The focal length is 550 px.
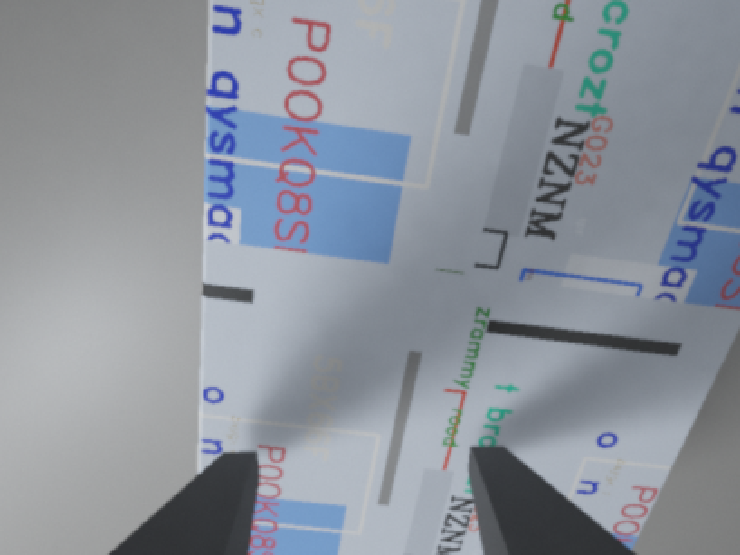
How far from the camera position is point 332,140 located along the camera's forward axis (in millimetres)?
90

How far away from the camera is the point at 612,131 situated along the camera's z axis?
0.297 feet

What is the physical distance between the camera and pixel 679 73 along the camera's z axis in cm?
8.7

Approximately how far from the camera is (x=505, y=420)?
4.51 inches

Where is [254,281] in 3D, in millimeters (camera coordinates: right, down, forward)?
(-21, 1, 101)

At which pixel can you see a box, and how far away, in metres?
[494,228], 0.097 metres

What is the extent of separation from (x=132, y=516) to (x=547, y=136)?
0.707 ft

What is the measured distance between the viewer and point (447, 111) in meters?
0.089

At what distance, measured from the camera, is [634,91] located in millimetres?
88

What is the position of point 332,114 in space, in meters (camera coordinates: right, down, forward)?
(-0.006, -0.026, 0.089)

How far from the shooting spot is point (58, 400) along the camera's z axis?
197 mm

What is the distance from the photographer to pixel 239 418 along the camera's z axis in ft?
0.373
